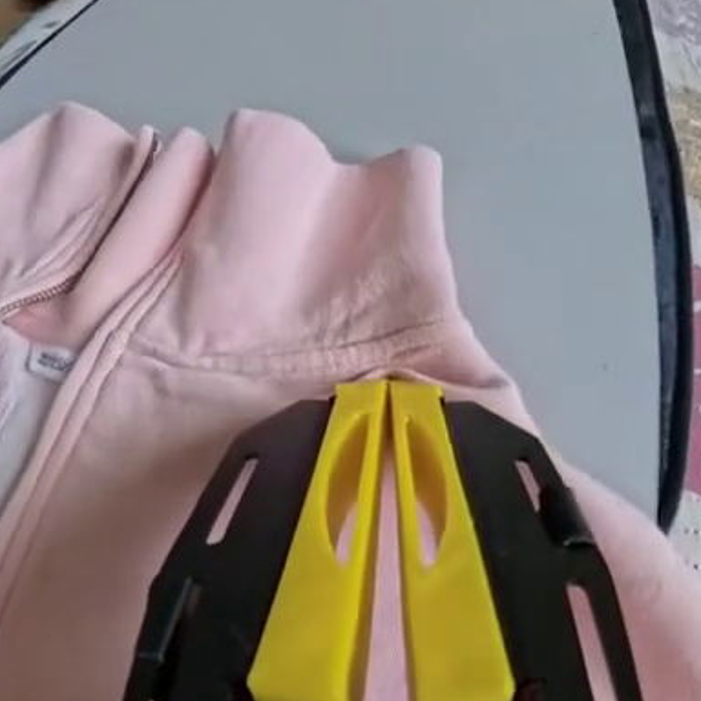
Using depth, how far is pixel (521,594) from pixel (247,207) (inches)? They're about 7.3in apart.
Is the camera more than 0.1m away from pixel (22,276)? yes
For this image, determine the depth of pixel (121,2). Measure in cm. Roughly 41.8cm from the viewpoint.
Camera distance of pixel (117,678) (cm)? Estimated at 14.2cm.
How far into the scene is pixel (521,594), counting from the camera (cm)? Roughly 6.7cm.
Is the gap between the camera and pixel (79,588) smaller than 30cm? yes
